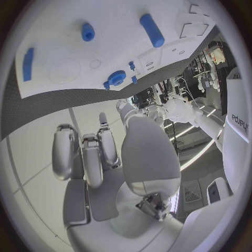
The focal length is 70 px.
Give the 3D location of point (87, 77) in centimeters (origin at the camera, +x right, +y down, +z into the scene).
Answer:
(-8.9, -9.6, 14.5)

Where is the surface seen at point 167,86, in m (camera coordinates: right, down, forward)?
(0.486, -0.345, 0.647)

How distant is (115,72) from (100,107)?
0.954 metres

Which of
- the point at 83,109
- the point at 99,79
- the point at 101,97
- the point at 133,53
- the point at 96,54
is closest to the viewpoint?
the point at 96,54

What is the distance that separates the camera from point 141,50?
12.6 cm

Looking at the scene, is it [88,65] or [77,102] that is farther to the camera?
[77,102]

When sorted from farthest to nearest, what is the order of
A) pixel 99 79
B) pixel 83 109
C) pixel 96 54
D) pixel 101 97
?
pixel 83 109
pixel 101 97
pixel 99 79
pixel 96 54

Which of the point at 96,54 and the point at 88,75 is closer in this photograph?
the point at 96,54

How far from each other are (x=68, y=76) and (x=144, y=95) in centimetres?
176.3

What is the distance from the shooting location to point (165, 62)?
199 millimetres

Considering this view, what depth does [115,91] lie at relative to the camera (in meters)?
0.360

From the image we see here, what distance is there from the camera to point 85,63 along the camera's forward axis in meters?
0.104

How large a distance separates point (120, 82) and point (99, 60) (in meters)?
0.108

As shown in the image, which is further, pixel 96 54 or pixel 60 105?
pixel 60 105

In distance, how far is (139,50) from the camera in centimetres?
12.5

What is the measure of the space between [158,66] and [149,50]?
0.134m

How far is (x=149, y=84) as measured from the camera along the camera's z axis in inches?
19.61

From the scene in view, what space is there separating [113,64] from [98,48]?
0.066 meters

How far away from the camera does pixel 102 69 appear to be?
0.147 meters

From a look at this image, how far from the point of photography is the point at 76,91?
0.595ft

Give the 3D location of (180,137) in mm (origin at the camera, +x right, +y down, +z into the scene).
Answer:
(2914, 492, 2933)

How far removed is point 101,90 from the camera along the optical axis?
0.899 feet

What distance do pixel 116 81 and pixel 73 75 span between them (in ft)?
0.418
